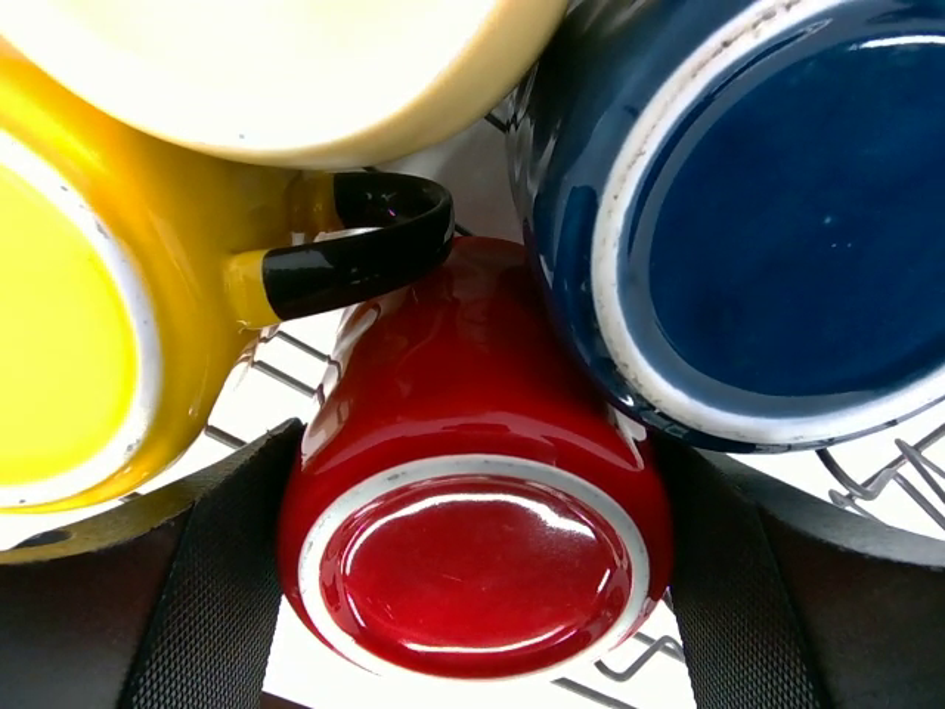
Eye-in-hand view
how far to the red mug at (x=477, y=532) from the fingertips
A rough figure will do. Roughly 48 millimeters.
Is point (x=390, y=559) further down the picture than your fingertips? Yes.
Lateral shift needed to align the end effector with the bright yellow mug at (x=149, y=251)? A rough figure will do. Left: 45 millimeters.
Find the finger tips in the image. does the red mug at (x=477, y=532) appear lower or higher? Lower.
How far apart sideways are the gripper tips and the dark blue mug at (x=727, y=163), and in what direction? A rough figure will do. Right: 34 millimeters.
